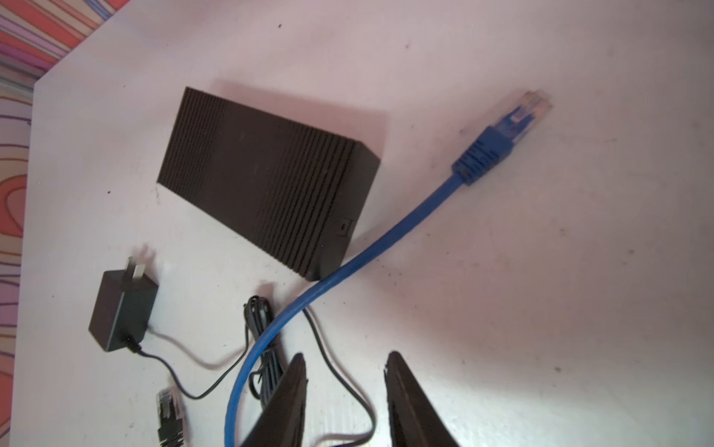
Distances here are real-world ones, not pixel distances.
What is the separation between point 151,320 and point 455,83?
27.3 centimetres

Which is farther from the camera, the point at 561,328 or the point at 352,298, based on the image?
the point at 352,298

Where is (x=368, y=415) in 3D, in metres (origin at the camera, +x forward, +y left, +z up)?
(0.129, -0.013, -0.094)

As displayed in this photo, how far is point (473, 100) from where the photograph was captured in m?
0.12

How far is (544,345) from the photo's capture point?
4.00 inches

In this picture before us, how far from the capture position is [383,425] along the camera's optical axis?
0.412ft

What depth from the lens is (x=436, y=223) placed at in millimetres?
122

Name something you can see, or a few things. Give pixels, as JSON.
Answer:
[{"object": "blue cable", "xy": [481, 157]}]

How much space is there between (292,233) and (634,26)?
16.1 centimetres

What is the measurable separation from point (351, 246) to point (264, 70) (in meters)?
0.13

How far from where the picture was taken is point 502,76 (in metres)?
0.12

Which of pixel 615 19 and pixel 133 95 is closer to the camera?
pixel 615 19

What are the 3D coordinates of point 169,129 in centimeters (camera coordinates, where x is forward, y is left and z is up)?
(22.0, 15.2, 7.6)

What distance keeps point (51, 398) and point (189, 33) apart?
1.301 ft

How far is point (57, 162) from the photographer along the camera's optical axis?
1.043 feet

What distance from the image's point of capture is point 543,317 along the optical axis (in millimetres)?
102

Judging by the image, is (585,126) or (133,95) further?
(133,95)

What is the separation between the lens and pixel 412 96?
0.432 ft
